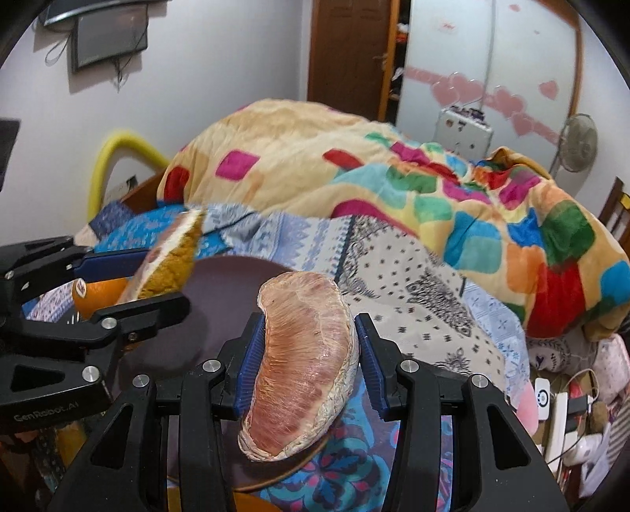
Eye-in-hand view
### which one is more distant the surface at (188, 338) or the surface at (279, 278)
The surface at (188, 338).

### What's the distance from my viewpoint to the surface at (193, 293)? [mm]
199 mm.

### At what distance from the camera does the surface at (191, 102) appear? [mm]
1127 mm.

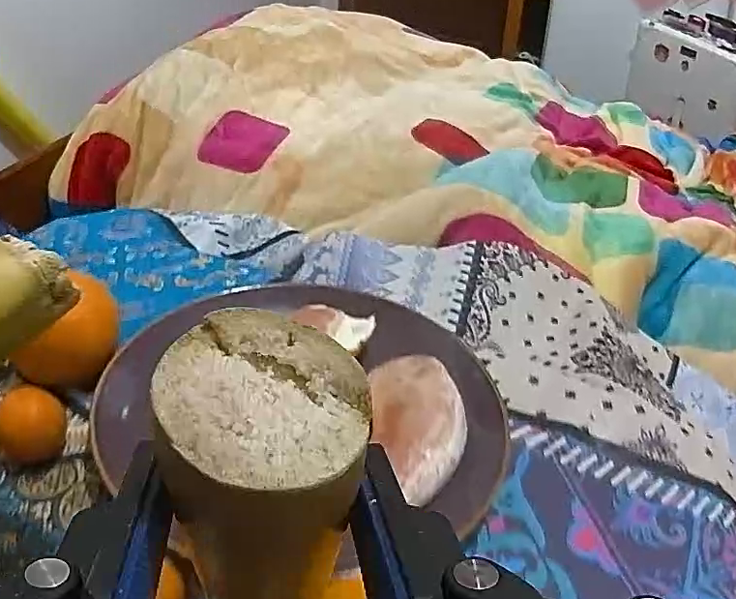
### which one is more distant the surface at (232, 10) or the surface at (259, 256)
The surface at (232, 10).

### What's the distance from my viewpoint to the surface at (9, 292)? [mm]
146 mm.

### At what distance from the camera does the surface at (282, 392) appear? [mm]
102 mm.

